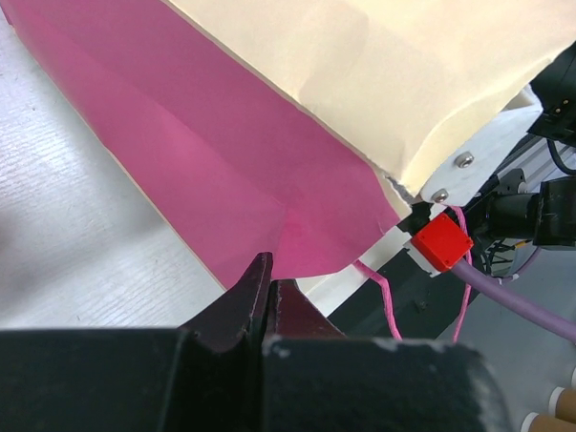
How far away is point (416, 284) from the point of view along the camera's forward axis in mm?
460

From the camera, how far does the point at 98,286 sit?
274 millimetres

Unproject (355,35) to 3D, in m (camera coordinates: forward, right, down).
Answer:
(0.091, 0.016, -0.044)

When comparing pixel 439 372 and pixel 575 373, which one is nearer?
pixel 439 372

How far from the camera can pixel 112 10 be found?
13.9cm

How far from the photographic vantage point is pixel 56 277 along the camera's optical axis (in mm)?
260

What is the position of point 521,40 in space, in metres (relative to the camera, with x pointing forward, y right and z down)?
(0.084, 0.052, -0.039)

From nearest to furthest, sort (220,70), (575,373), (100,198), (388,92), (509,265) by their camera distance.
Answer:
(388,92)
(220,70)
(100,198)
(509,265)
(575,373)

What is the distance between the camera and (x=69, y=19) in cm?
16.9

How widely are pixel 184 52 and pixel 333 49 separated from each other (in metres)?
0.05

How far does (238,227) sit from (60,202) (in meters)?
0.18

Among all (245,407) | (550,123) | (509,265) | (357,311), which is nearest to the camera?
(245,407)

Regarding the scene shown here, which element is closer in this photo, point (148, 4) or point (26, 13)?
point (148, 4)

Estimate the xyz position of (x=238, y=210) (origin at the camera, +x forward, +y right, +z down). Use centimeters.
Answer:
(14.3, -1.9, -0.2)

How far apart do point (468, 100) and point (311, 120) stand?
37 millimetres

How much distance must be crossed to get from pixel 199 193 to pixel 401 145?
0.09 m

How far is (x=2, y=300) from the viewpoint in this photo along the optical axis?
0.799 ft

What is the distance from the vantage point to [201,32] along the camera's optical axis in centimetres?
10.7

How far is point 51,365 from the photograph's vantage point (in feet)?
0.10

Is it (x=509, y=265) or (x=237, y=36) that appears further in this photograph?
(x=509, y=265)

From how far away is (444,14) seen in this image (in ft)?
0.29
